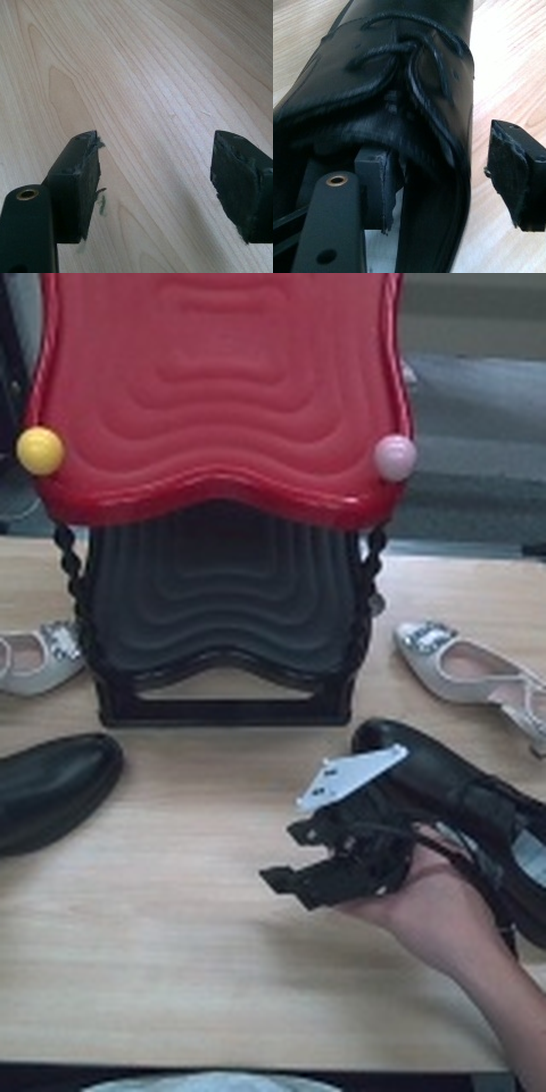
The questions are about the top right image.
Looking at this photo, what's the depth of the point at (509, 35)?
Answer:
218mm.
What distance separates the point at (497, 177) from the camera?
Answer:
98mm.
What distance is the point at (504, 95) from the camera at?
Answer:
201mm.
